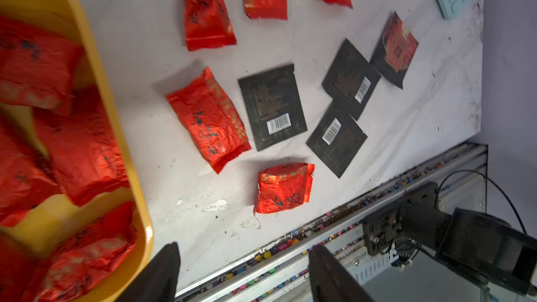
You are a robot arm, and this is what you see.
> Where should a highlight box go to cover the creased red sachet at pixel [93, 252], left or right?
left
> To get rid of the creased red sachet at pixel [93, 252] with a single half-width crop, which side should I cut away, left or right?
left
